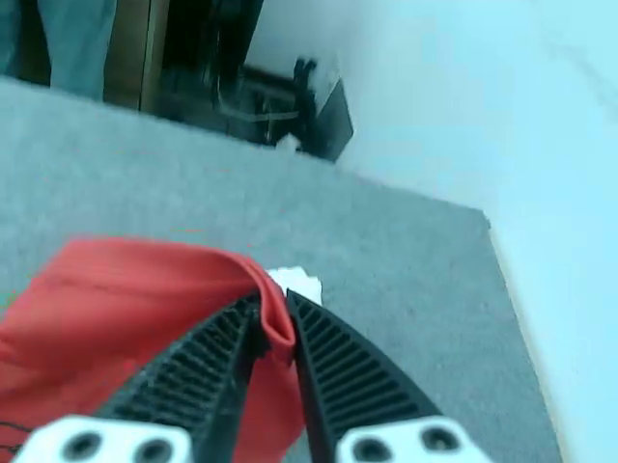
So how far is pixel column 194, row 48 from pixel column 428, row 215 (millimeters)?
1345

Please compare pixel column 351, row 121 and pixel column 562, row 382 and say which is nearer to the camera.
pixel column 562, row 382

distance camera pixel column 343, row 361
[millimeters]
98

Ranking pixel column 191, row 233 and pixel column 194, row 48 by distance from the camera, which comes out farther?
pixel column 194, row 48

